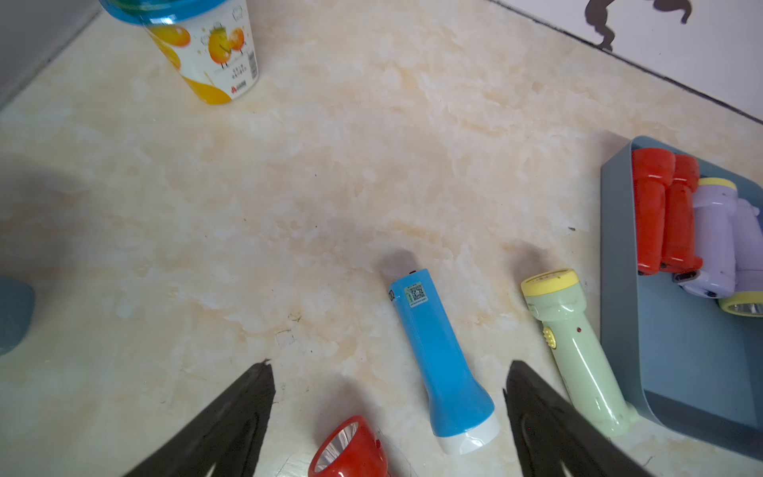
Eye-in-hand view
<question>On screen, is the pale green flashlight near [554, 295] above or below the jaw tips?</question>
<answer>In the image, the pale green flashlight near [554, 295] is above the jaw tips.</answer>
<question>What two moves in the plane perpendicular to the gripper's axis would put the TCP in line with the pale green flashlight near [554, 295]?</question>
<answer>The in-plane displacement from the gripper axis to the pale green flashlight near [554, 295] amounts to 13.9 cm to the right and 5.4 cm down.</answer>
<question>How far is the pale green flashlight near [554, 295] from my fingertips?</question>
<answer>Measured at the fingertips, my distance to the pale green flashlight near [554, 295] is 18.5 cm.</answer>
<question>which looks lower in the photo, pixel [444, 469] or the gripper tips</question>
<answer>In the photo, pixel [444, 469] appears lower than the gripper tips.</answer>
